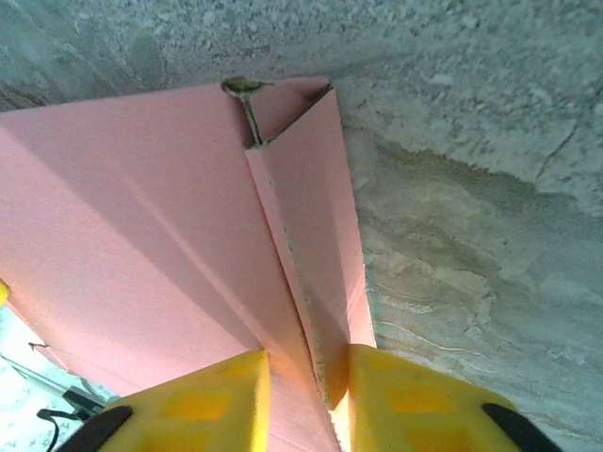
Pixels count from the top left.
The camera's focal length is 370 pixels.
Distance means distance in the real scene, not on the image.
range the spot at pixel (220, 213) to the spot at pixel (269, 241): 11 mm
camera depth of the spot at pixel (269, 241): 69 mm
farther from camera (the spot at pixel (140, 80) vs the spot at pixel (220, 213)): the spot at pixel (140, 80)
